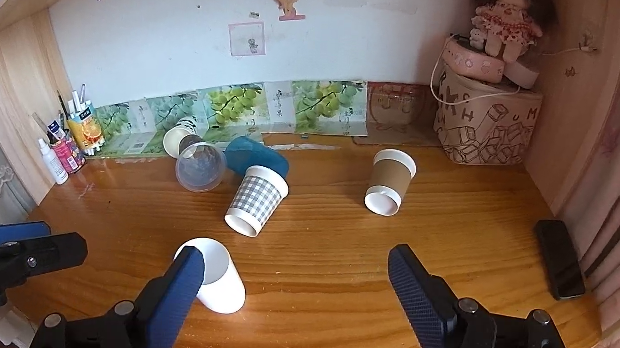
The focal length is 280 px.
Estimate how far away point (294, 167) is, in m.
0.508
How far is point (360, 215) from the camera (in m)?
0.411
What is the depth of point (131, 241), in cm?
39.7
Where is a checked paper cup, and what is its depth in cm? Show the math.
Location: (261, 191)
Edge pixels: (242, 233), (272, 170)
Size in pixels = sqrt((272 - 242)^2 + (233 - 170)^2) = 70 px
True size ≈ 10.1 cm
Distance from the camera = focal length * true size / size in pixels = 280 * 10.1 / 70 = 40.4 cm
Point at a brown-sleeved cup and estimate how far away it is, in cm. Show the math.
Location: (395, 169)
Edge pixels: (382, 215), (398, 150)
Size in pixels = sqrt((398 - 382)^2 + (215 - 150)^2) = 67 px
True size ≈ 10.1 cm
Distance from the camera = focal length * true size / size in pixels = 280 * 10.1 / 67 = 42.2 cm
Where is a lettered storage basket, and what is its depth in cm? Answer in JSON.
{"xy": [491, 130], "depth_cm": 42.1}
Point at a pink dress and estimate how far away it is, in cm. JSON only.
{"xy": [501, 19], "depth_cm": 32.5}
